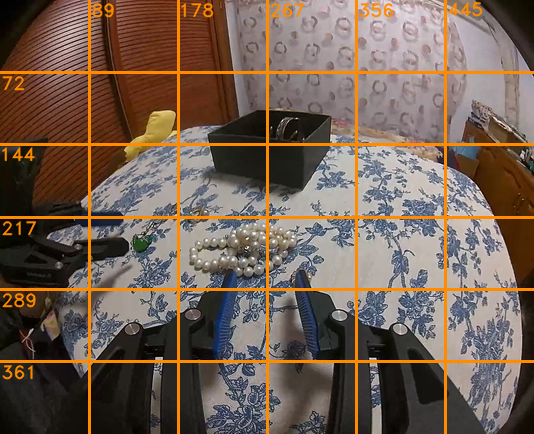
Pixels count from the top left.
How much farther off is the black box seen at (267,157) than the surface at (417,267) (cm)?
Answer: 8.1 cm
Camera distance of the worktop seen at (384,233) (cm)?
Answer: 16.8 cm
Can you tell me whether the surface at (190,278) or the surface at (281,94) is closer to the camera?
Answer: The surface at (190,278)
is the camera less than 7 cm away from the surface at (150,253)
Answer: No
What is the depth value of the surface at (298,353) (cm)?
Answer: 10.8 cm
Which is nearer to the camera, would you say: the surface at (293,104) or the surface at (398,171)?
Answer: The surface at (398,171)
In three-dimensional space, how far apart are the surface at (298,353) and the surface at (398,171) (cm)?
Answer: 26.9 cm
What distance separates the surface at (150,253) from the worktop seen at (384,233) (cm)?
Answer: 22.3 cm
